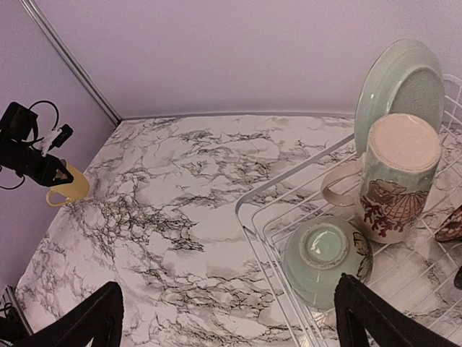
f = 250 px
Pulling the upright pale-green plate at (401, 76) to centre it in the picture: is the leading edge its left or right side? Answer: left
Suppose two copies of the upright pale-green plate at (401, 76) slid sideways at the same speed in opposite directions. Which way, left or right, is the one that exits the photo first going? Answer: right
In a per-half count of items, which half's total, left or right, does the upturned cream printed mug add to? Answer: right
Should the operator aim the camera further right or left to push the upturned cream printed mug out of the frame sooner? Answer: left
